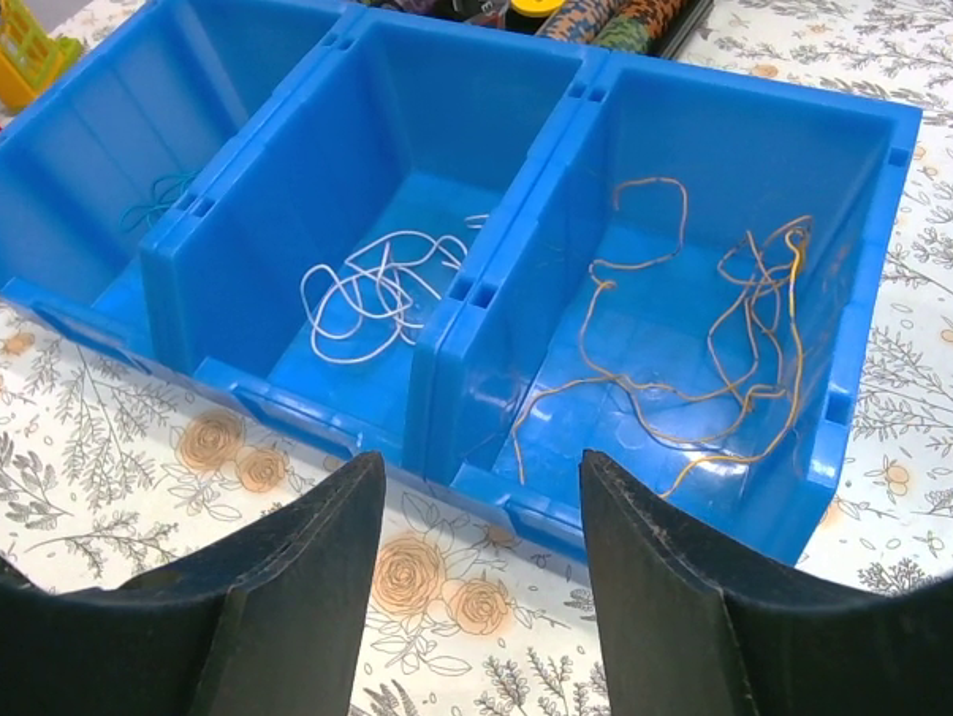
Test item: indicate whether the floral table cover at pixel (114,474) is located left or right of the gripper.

left

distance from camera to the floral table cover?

363 mm

